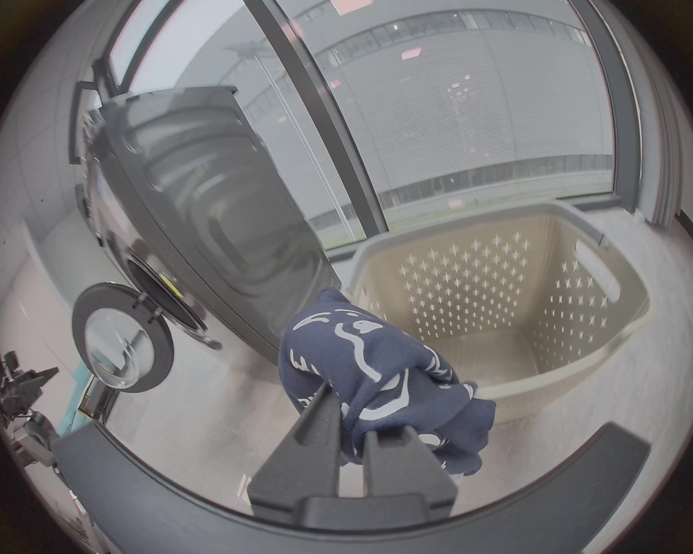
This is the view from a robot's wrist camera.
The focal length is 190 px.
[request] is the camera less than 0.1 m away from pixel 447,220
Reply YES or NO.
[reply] NO.
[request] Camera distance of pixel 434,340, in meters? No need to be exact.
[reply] About 0.49 m.
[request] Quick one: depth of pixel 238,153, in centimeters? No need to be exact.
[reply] About 35 cm.
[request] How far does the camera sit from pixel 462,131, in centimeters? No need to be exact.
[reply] About 58 cm.
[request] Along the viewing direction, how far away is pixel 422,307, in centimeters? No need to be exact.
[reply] About 41 cm.
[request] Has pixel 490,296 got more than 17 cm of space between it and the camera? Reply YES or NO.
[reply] YES.
